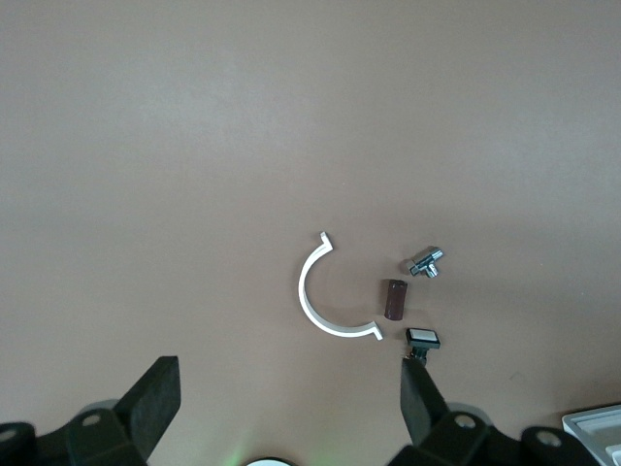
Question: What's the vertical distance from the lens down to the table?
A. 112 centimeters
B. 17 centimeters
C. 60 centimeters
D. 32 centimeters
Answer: C

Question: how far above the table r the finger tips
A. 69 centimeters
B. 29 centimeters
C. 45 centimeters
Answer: C

